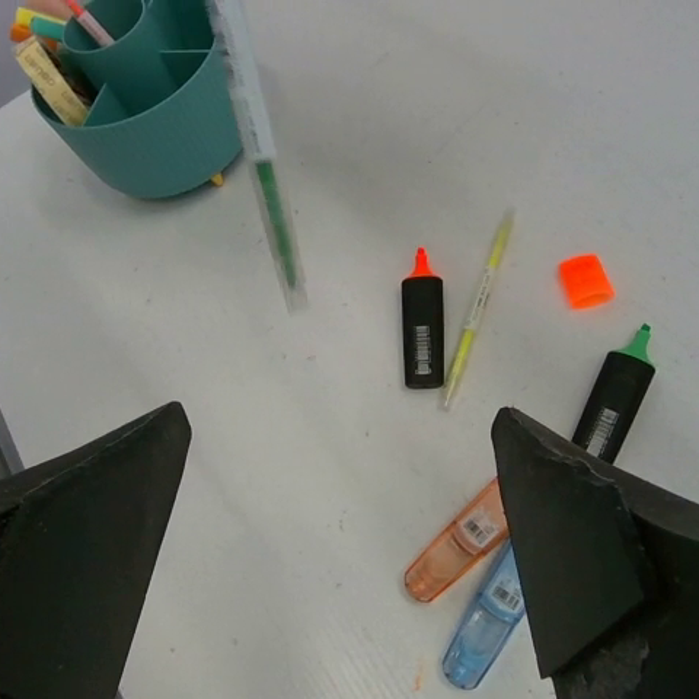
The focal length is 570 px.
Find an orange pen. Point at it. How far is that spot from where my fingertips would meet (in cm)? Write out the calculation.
Where the fingertips would meet: at (338, 421), depth ≈ 14.9 cm
Orange pen: at (476, 530), depth ≈ 30.6 cm
Forward = object depth - fingertip depth = 30.6 - 14.9 = 15.7 cm
Right of the fingertips ≈ 6.7 cm
Down from the fingertips ≈ 7.6 cm
Distance = sqrt(forward^2 + right^2 + down^2) = sqrt(15.7^2 + 6.7^2 + 7.6^2) = 18.7 cm
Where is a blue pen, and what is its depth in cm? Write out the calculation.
Pixel: (494, 615)
Edge pixels: (468, 607), (511, 631)
Span in the image = sqrt((511 - 468)^2 + (631 - 607)^2) = 49 px
Real span ≈ 2.4 cm
Distance = focal length * real span / span in the image = 570 * 2.4 / 49 = 27.9 cm
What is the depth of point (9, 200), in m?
0.51
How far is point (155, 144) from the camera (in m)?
0.40
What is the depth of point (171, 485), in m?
0.14
